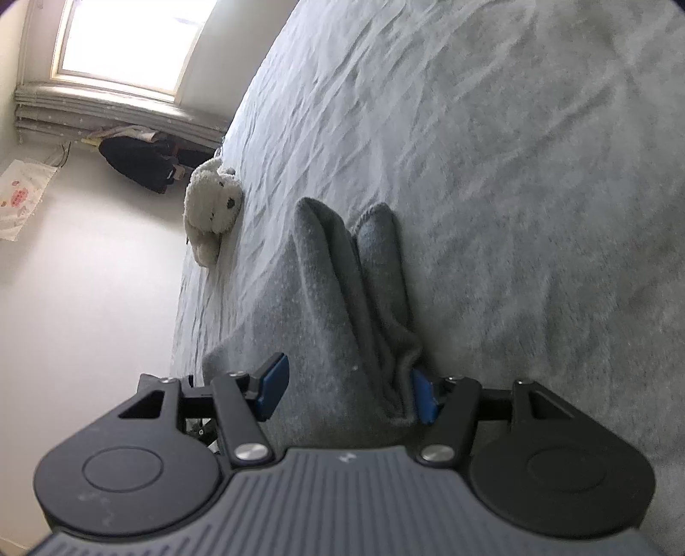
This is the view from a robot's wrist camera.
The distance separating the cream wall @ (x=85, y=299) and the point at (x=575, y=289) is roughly 228.5 cm.
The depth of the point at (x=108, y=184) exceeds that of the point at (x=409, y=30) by 174.5 cm.
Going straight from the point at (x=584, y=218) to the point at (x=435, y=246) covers 7.3 cm.
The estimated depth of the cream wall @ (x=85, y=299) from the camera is 154.6 cm.
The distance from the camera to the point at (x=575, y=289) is 8.6 cm.
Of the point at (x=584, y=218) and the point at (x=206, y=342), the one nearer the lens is the point at (x=584, y=218).
